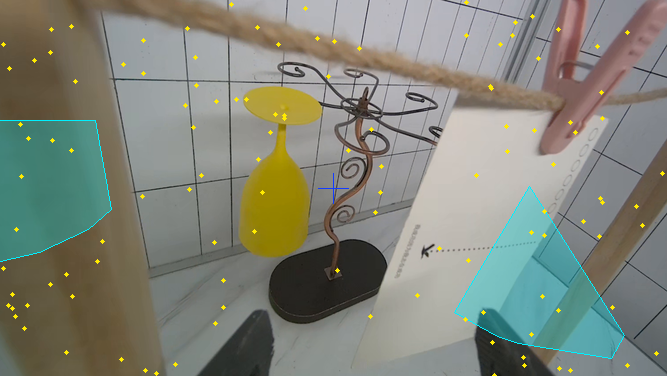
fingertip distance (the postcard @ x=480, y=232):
83 millimetres
